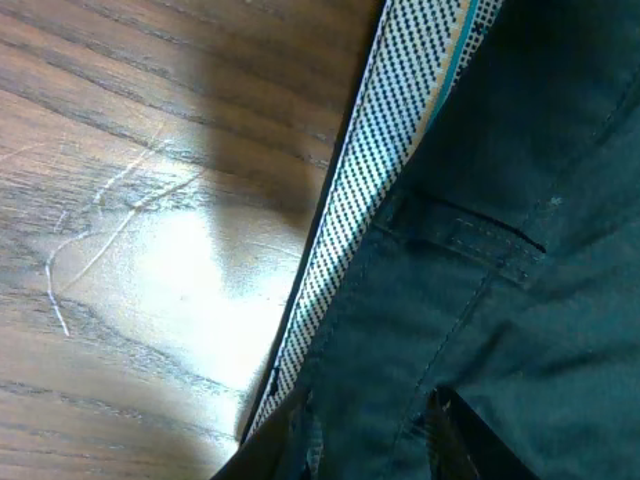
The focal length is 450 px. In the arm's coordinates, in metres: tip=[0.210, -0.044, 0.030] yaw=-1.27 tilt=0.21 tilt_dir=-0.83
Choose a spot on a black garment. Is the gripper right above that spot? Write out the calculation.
Black garment: at (578, 284)
Spot straight below the gripper: (344, 311)
Error right in the picture: about 0.074 m
Error up in the picture: about 0.005 m
Picture right, in the arm's axes = (cos(yaw), sin(yaw)) = (cos(-1.27), sin(-1.27)) = (0.296, -0.955)
Picture up, in the arm's axes = (-sin(yaw), cos(yaw)) = (0.955, 0.296)
Move = error right * picture right + error up * picture up = 0.074 * (0.296, -0.955) + 0.005 * (0.955, 0.296) = (0.027, -0.069) m
Goal = tip + move = (0.210, -0.044) + (0.027, -0.069) = (0.237, -0.113) m
Distance to move = sqrt(0.027^2 + (-0.069)^2) = 0.074 m
Lined up (within 0.02 m)? 0.074 >= 0.02, so no
